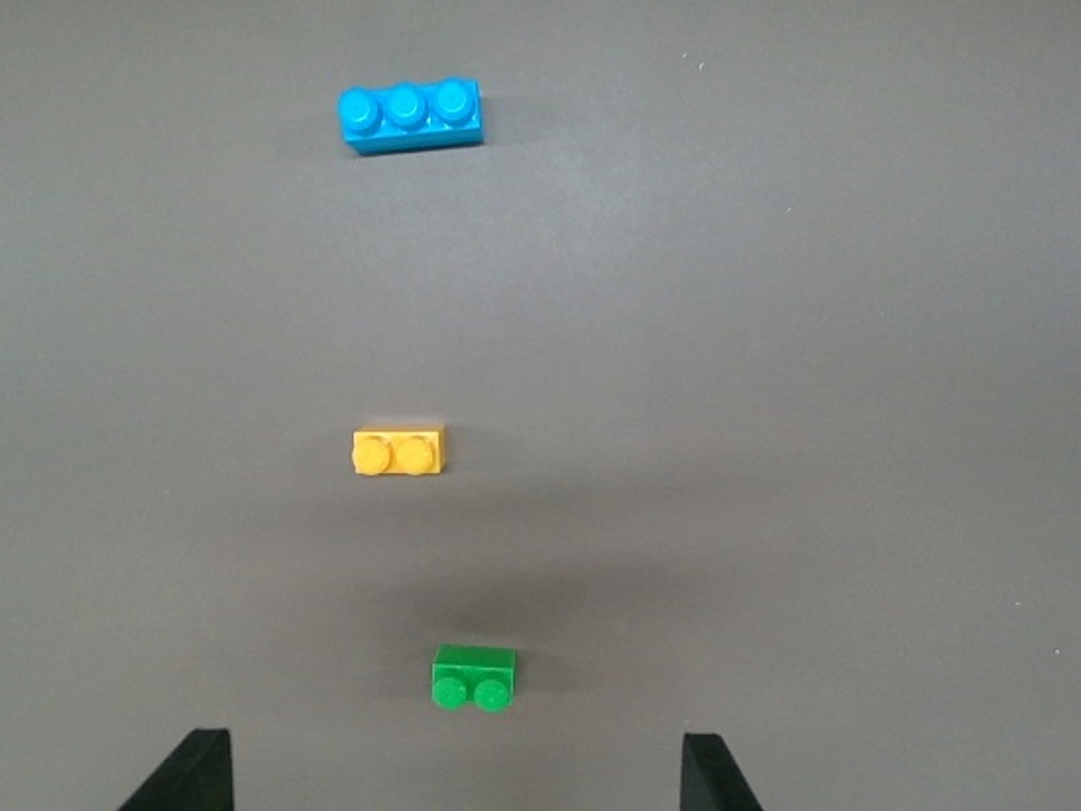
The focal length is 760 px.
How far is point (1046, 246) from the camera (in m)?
0.55
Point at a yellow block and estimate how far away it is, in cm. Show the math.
Position in the image: (413, 450)
Edge pixels: (354, 449), (443, 449)
Size in pixels = 443 − 354 = 89 px
True size ≈ 6.3 cm
Depth = focal length × true size ÷ size in pixels = 760 × 6.3 ÷ 89 = 53.8 cm
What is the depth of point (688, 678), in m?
0.62
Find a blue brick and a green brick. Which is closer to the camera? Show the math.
Blue brick: pixel (405, 116), depth ≈ 50.9 cm
Green brick: pixel (470, 672), depth ≈ 58.4 cm
Comparison: 50.9 < 58.4
Closer: blue brick
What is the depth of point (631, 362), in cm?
57.6
